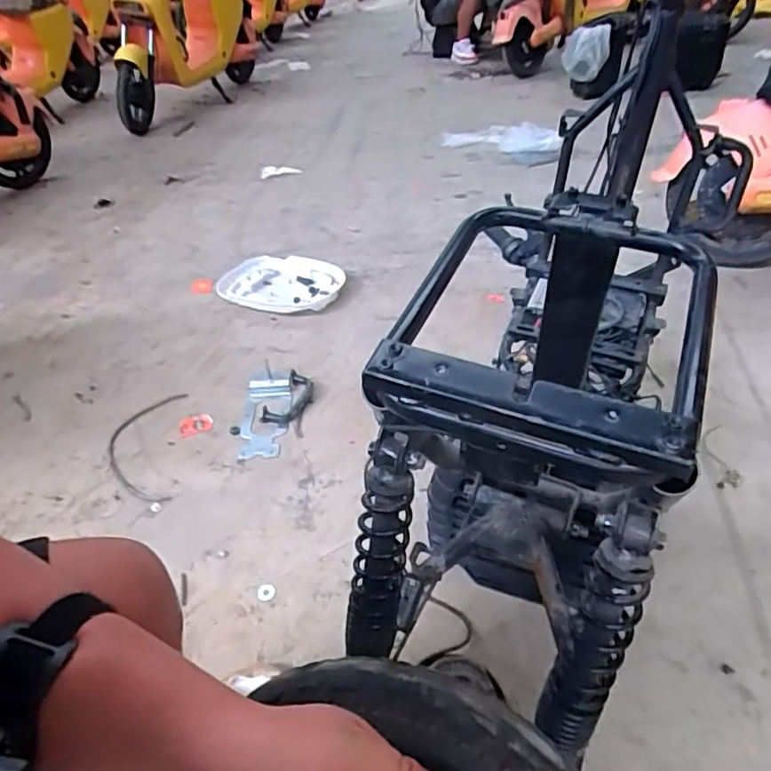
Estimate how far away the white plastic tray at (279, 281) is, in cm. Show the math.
Edge pixels: (215, 284), (344, 284)
Actual size ~ 38.0 cm
Size in pixels = 344 - 215 = 129 px
Focal length ~ 600 px
Depth = focal length * actual size / size in pixels = 600 * 38.0 / 129 = 176.7 cm
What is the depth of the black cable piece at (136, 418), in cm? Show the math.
Edge pixels: (168, 396), (151, 504)
Actual size ~ 23.1 cm
Size in pixels = sqrt((168 - 151)**2 + (504 - 396)**2) = 109 px
Depth = focal length * actual size / size in pixels = 600 * 23.1 / 109 = 127.2 cm
